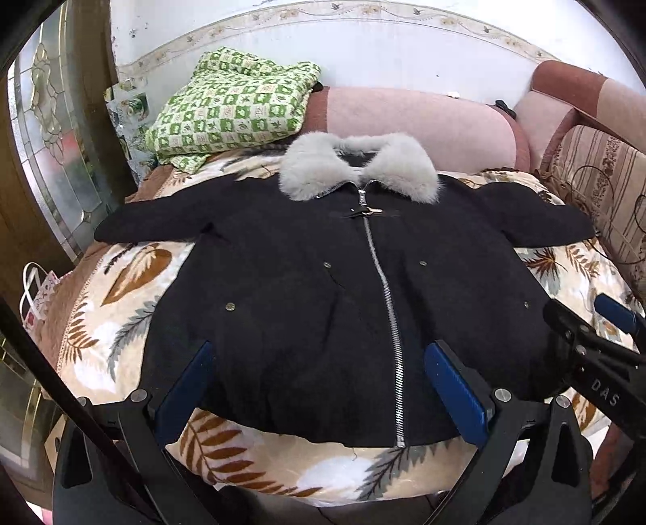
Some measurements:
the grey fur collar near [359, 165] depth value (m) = 0.520
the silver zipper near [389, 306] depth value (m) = 0.277
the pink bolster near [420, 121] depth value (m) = 0.586
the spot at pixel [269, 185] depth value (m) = 0.505
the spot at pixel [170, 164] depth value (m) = 0.649
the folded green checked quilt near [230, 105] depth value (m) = 0.523
